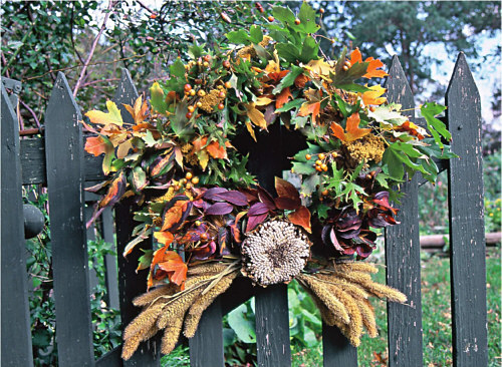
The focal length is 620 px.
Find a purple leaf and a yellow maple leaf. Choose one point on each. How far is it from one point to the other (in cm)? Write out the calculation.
Purple leaf: at (233, 198), depth ≈ 124.8 cm
Yellow maple leaf: at (106, 115), depth ≈ 125.6 cm
Difference across the image ≈ 30.7 cm
Depth difference = 125.6 - 124.8 = 0.8 cm
Total distance = sqrt(difference across the image^2 + depth difference^2) = sqrt(30.7^2 + 0.8^2) = 30.7 cm
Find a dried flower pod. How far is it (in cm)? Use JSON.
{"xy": [275, 253], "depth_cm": 125.4}
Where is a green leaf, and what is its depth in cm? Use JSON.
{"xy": [435, 121], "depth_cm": 124.9}
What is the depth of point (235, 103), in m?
1.249
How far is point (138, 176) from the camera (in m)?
1.214
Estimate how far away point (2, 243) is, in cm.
130.0
